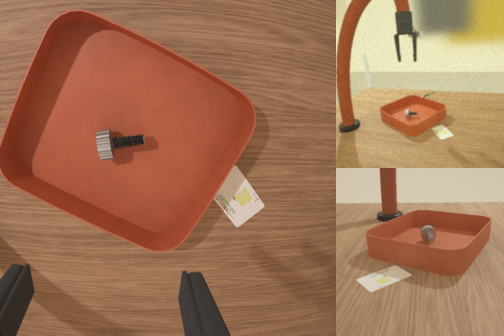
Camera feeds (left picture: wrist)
Question: How far away does the card at (238, 198) sit from the point where this was shot in inches? Round it. Answer in a sentence.
Answer: The estimated depth of the card at (238, 198) from the camera is 16 inches.

Question: Give the depth of the spot at pixel (78, 177) relative to the camera. In inches, please. Round it. Answer in a sentence.
Answer: From where the picture was taken, the spot at pixel (78, 177) is about 15 inches away.

Question: How far off is the spot at pixel (140, 167) from whoever took this picture in inches? Round it. Answer in a sentence.
Answer: From where the picture was taken, the spot at pixel (140, 167) is about 15 inches away.

Question: Check which of the bin at (124, 98) and the spot at pixel (295, 224) is farther from the camera. Answer in a sentence.
Answer: Ranking the bin at (124, 98) and the spot at pixel (295, 224) by depth, the farther comes out as the spot at pixel (295, 224).

Question: Estimate the true distance between the spot at pixel (332, 217) and the bin at (124, 98). In inches, please. Round it. Answer in a sentence.
Answer: The bin at (124, 98) lies at a distance from the spot at pixel (332, 217) of about 15 inches.

Question: Depth to the spot at pixel (213, 208), please. In inches, please. Round it. Answer in a sentence.
Answer: From the lens, the spot at pixel (213, 208) is about 16 inches away.

